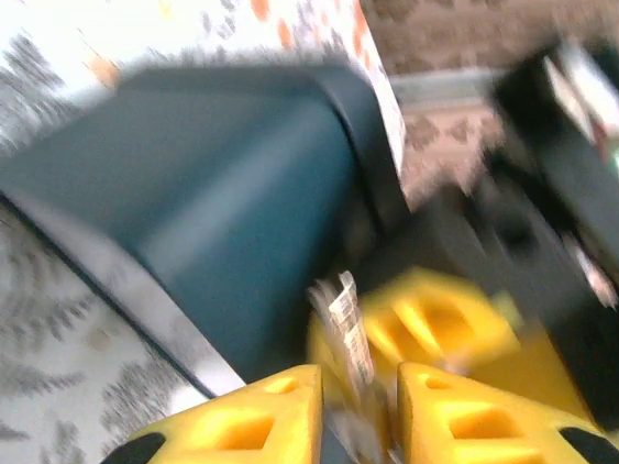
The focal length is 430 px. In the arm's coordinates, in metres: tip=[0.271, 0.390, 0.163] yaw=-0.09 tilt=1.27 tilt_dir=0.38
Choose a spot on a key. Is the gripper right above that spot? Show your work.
Key: at (345, 313)
Spot straight below the gripper: (360, 383)
Gap right in the picture ~ -0.003 m
Gap up in the picture ~ 0.015 m
Picture right, in the arm's axes = (cos(yaw), sin(yaw)) = (cos(-0.09), sin(-0.09)) = (0.996, -0.090)
Picture up, in the arm's axes = (-sin(yaw), cos(yaw)) = (0.090, 0.996)
Move = gap right * picture right + gap up * picture up = -0.003 * (0.996, -0.090) + 0.015 * (0.090, 0.996) = (-0.002, 0.015) m
New position = tip + move = (0.271, 0.390) + (-0.002, 0.015) = (0.269, 0.405) m
Distance to move = sqrt((-0.002)**2 + 0.015**2) = 0.015 m
Lined up (within 0.02 m)? 0.015 < 0.02, so yes
